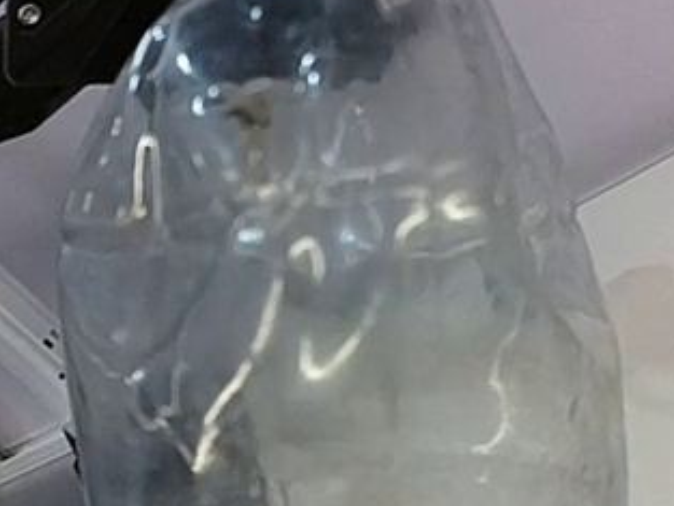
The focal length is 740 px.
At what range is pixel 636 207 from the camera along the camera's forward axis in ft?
2.46

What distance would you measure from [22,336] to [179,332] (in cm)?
52.1

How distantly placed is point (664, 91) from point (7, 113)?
765 mm

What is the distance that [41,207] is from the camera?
2.320 ft

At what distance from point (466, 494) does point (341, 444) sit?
1.0 centimetres

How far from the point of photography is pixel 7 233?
707 mm

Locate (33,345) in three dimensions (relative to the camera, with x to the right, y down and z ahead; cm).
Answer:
(-23.1, 7.2, 52.7)

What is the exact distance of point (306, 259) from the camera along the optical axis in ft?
0.18

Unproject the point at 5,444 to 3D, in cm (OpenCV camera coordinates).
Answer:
(-40.1, 23.3, 80.9)

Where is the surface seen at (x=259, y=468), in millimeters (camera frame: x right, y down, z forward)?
(-6, 16, 55)

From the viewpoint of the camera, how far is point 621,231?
2.388ft

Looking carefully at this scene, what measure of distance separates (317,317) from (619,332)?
62.0 cm

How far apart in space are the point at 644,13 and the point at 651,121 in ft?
0.46

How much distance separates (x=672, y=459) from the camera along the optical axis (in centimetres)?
49.1

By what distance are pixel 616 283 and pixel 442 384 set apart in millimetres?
666

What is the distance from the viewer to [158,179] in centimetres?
6.1

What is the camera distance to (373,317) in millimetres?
56

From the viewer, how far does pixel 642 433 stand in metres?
0.52
